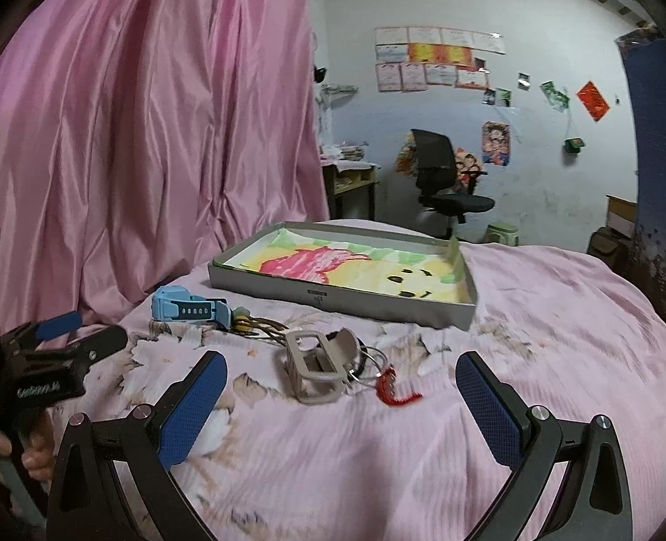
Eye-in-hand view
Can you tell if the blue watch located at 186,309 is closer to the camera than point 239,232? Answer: yes
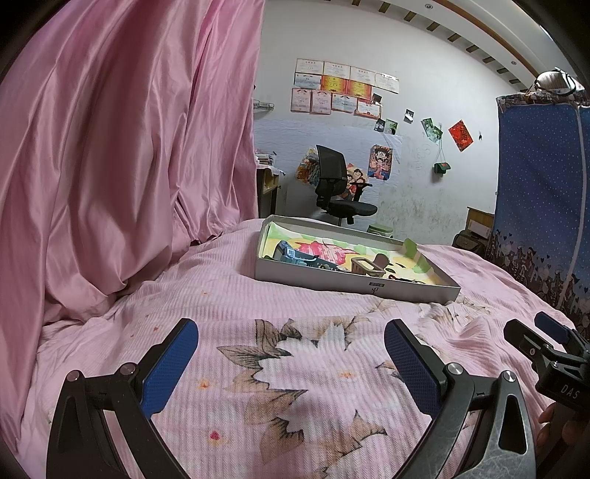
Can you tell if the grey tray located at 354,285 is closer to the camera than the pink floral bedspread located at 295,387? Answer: no
